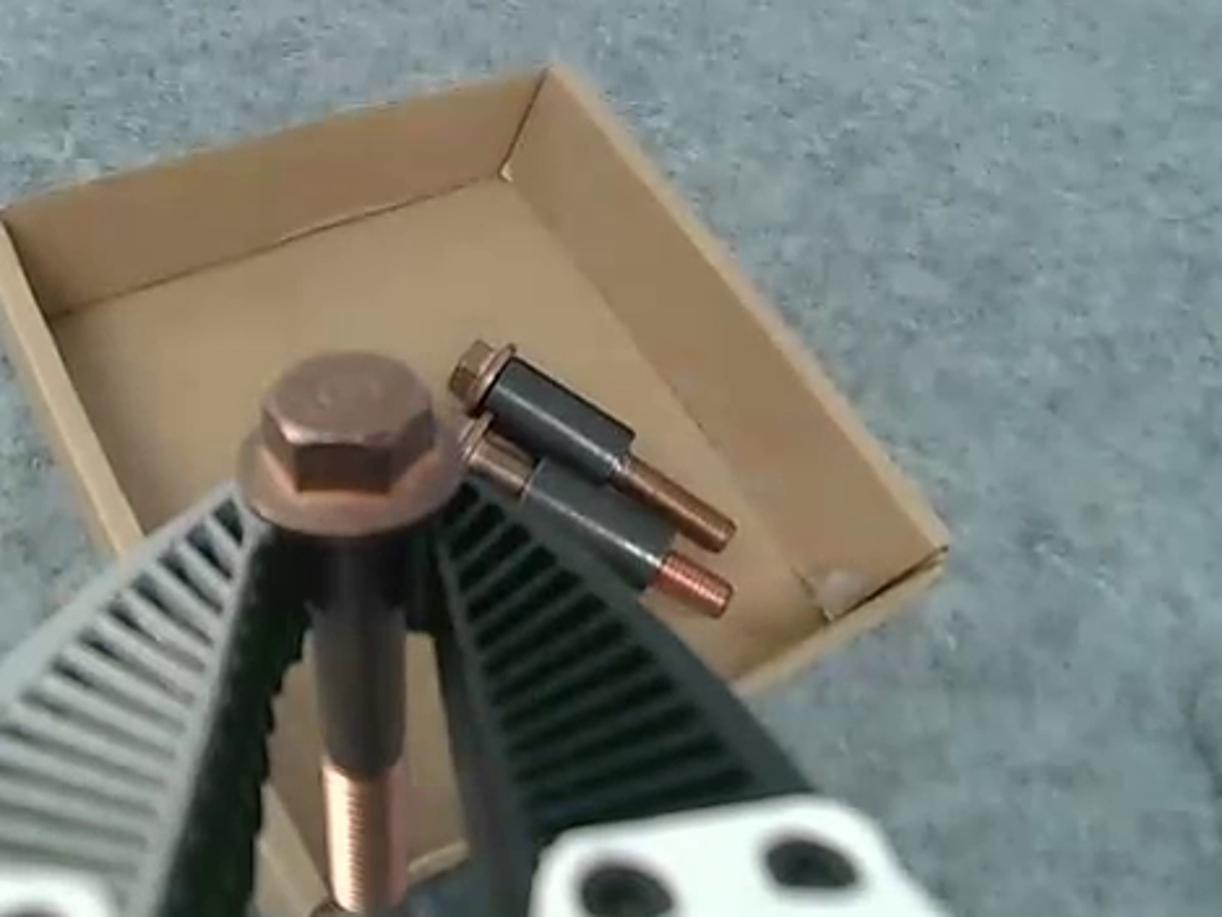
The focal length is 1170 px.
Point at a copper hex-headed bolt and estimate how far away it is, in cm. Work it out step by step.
Location: (538, 412)
Endpoints: (463, 359), (725, 543)
Apparent size = √((725 − 463)² + (543 − 359)²) = 320 px
Real size ≈ 7.5 cm
Distance = focal length × real size ÷ apparent size = 1170 × 7.5 ÷ 320 = 27.4 cm
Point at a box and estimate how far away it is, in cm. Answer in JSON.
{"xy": [496, 212], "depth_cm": 33.8}
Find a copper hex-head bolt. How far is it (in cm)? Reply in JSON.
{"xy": [347, 459], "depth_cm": 10.5}
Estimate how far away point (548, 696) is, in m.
0.09
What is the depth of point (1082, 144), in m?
0.41
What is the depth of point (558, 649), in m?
0.10
